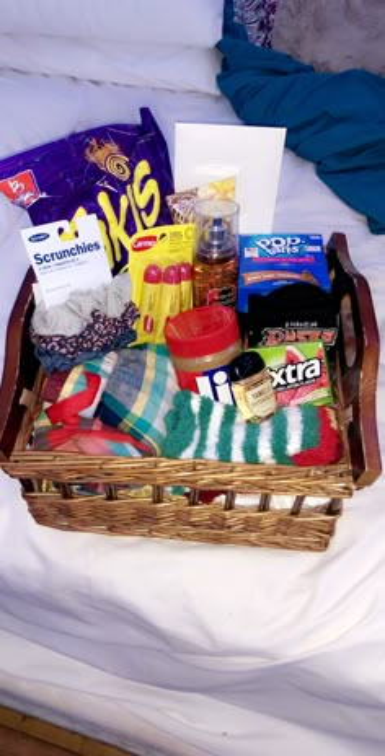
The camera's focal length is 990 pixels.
What's the depth to the white envelope in meters?
1.34 metres

How much distance separates the camera from the spot at pixel <219, 564> in meters?
1.11 metres

Give the depth of the glass bottle with dark liquid relative to the camera. Report lengths in meters.
1.26 metres

Depth reading at the black packet seen at <291, 316> in meters?
1.21 metres

I need to know if the spot at pixel <250, 109> is closer than 0.9 metres to the camera.
no

How far from the camera would you say the green and white knitted item is in meters?
1.10 metres

Is it more than 0.7 metres from the camera to the spot at pixel <196, 284>?
yes

Give the depth of the spot at pixel <53, 300> relative to the camera. Report lengths in meters.
1.23 metres

